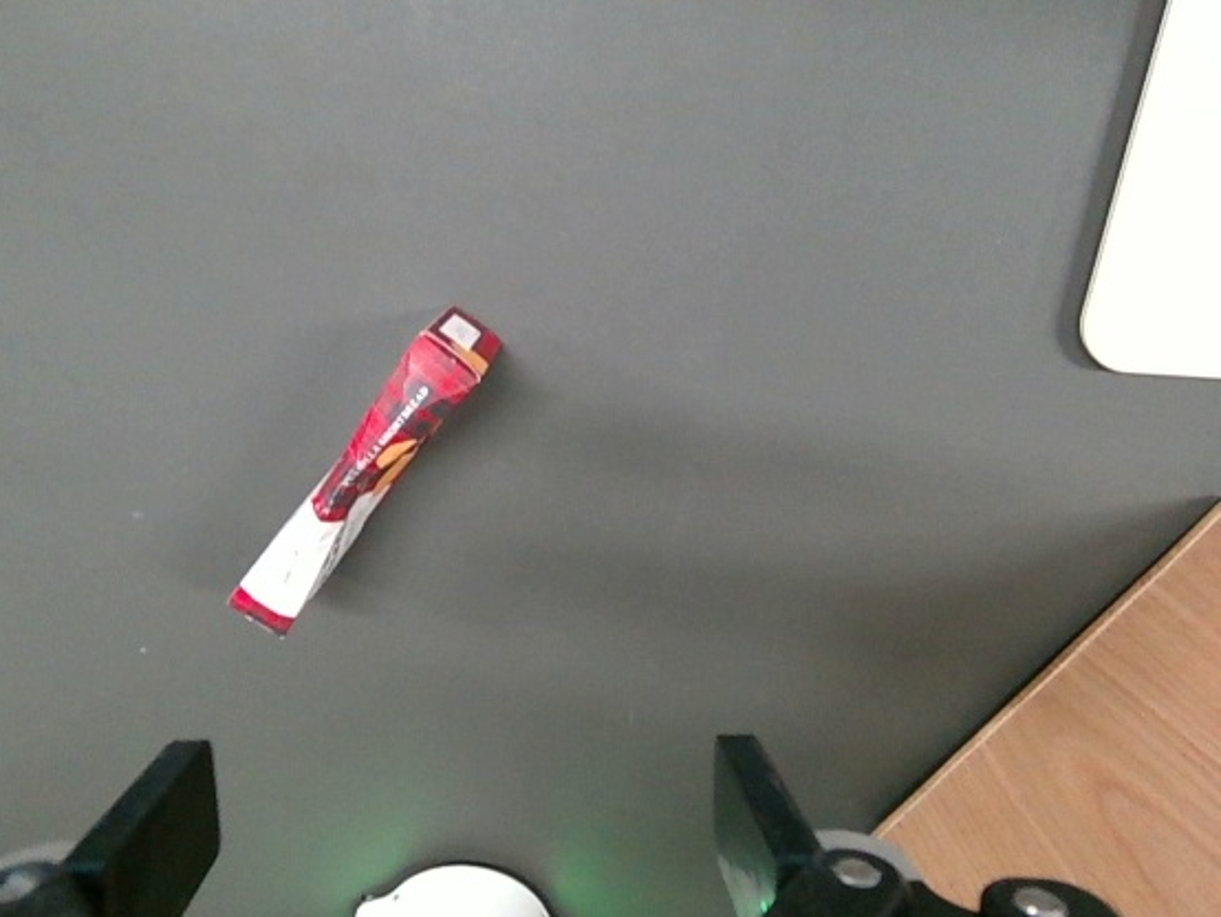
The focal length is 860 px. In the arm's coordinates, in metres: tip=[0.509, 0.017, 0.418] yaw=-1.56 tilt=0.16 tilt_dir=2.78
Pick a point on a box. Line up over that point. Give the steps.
Box: pixel (366, 472)
Spot straight below the gripper: (536, 353)
Error right in the picture ≈ -0.092 m
Error up in the picture ≈ -0.047 m
Picture right, in the arm's axes = (cos(yaw), sin(yaw)) = (cos(-1.56), sin(-1.56)) = (0.011, -1.000)
Picture up, in the arm's axes = (-sin(yaw), cos(yaw)) = (1.000, 0.011)
Move = error right × picture right + error up × picture up = -0.092 × (0.011, -1.000) + (-0.047) × (1.000, 0.011) = (-0.048, 0.091) m
Goal = tip + move = (0.509, 0.017) + (-0.048, 0.091) = (0.461, 0.108) m
Distance to move = √((-0.048)² + 0.091²) = 0.103 m
Lined up before the move (within 0.02 m)? 0.103 ≥ 0.02, so no
